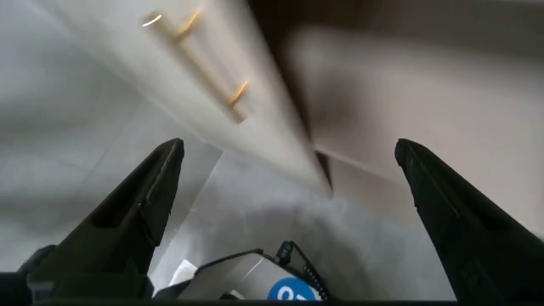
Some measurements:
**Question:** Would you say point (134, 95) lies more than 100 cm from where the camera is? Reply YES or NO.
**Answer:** NO

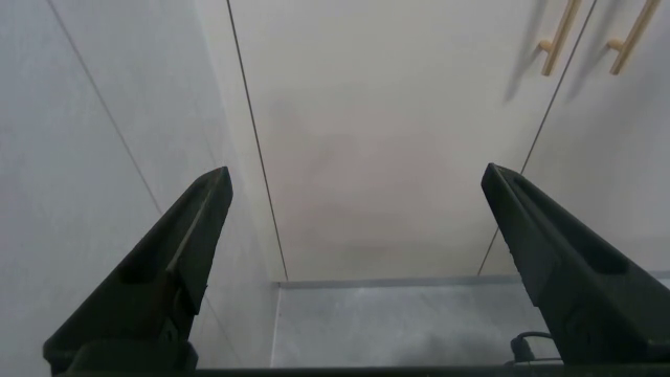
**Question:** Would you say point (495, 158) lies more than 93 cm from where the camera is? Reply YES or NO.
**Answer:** NO

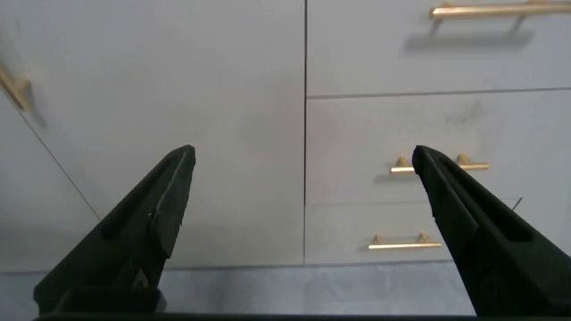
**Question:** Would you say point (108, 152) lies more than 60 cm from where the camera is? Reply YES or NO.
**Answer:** NO

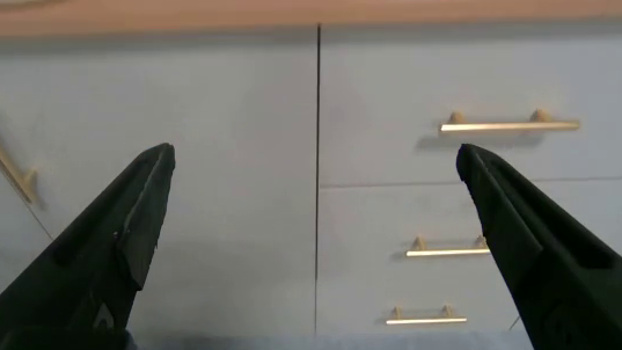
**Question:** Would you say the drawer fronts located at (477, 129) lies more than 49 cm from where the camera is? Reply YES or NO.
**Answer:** NO

